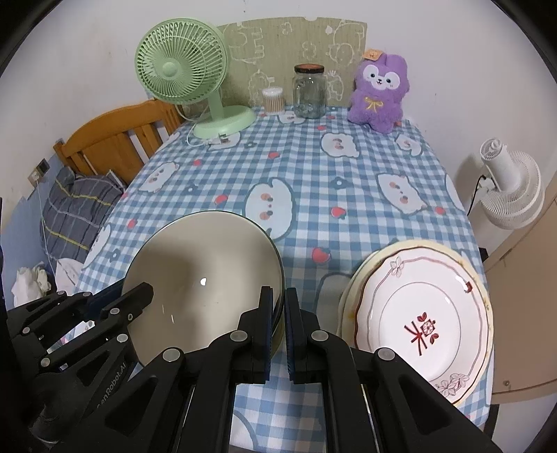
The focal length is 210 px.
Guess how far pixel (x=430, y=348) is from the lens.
Around 6.4in.
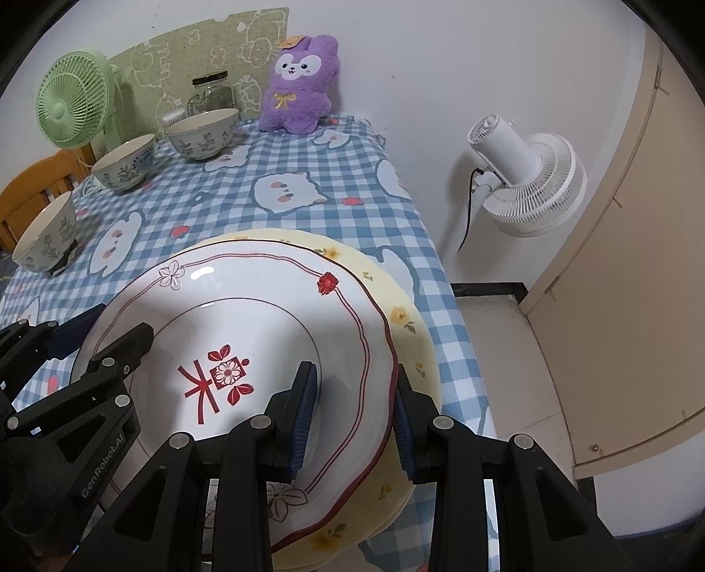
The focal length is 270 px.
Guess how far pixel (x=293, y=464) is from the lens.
Around 2.7in.
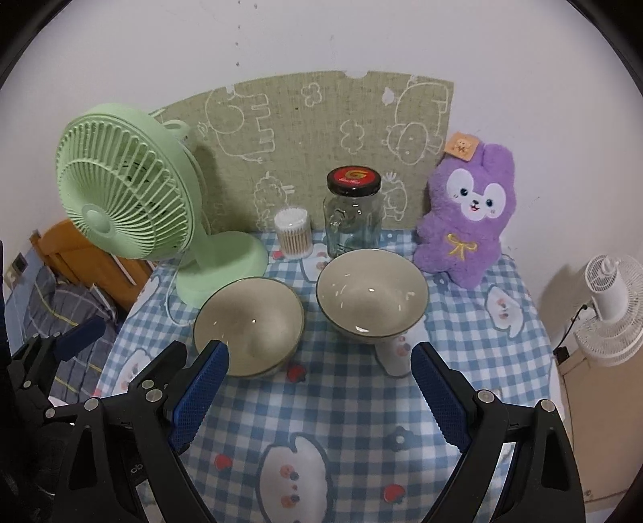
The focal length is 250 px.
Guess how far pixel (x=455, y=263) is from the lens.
Around 12.5in.
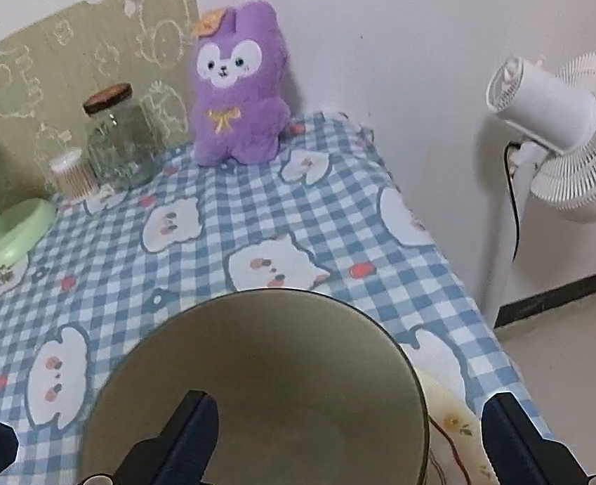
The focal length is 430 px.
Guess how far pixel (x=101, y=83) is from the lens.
Around 22.8in.
